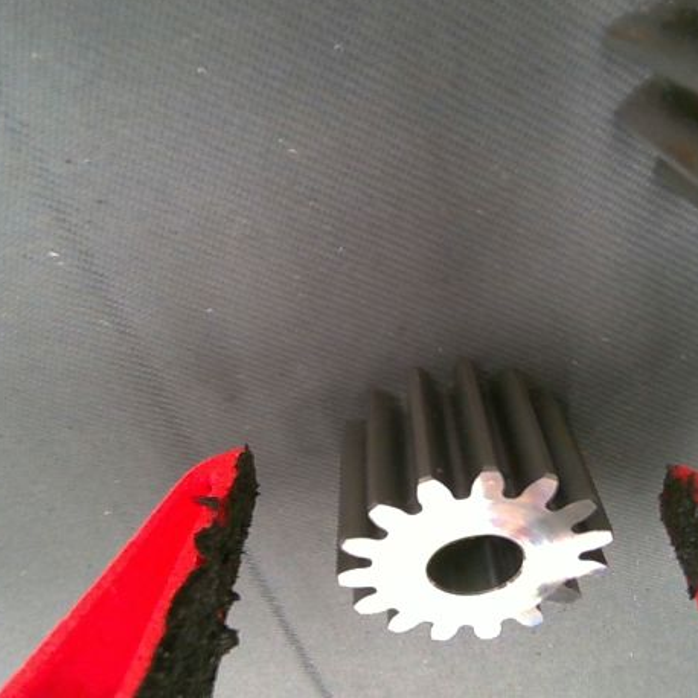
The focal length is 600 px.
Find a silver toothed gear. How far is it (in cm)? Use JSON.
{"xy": [474, 521], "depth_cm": 8.1}
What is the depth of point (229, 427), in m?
0.107
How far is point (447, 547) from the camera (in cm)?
9.2
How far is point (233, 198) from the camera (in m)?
0.082
